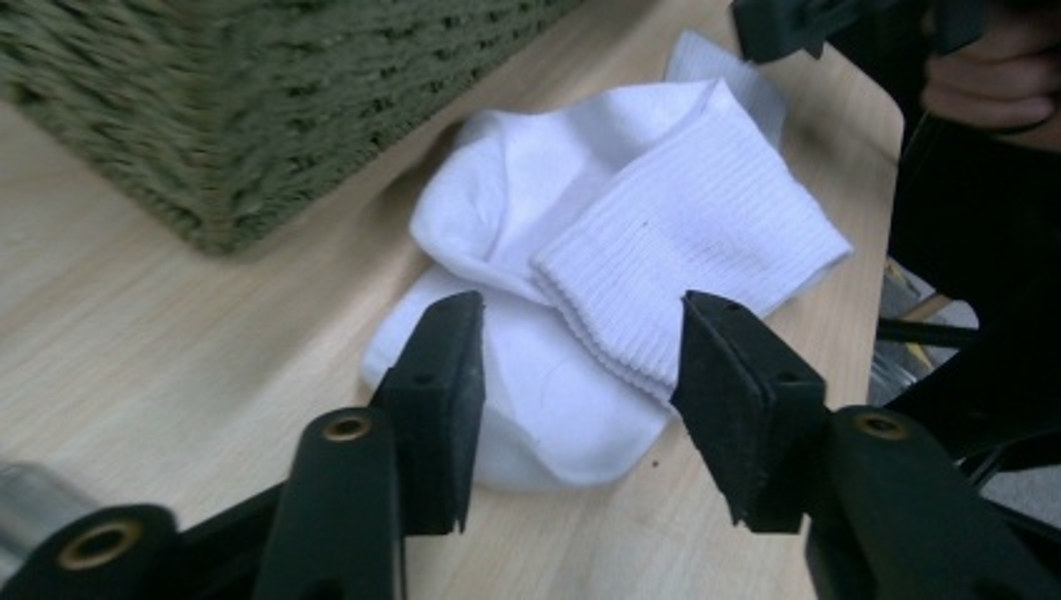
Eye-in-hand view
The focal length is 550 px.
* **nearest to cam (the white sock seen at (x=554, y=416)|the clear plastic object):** clear plastic object
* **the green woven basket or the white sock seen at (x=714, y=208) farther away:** white sock
